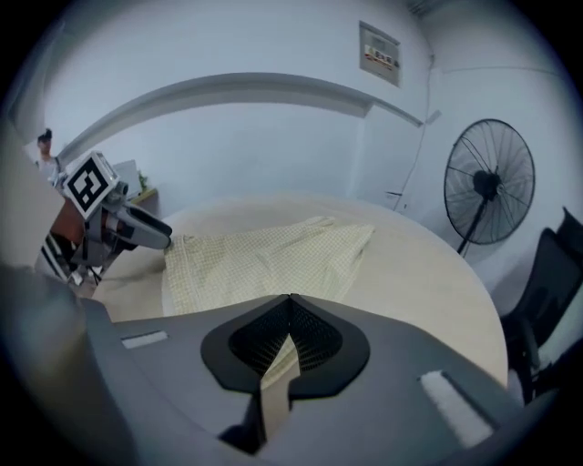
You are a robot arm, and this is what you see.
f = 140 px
How far off is the pants seen at (265, 255) from whoever took this picture? Round it. 25 cm
Based on this photo, what's the distance between point (281, 258) and point (291, 159)? Round it. 96 cm
Does point (268, 177) lie farther from the camera than point (371, 293)? Return a boolean. true
Hey, which is nearer the camera, point (281, 258) or point (203, 126)? point (281, 258)
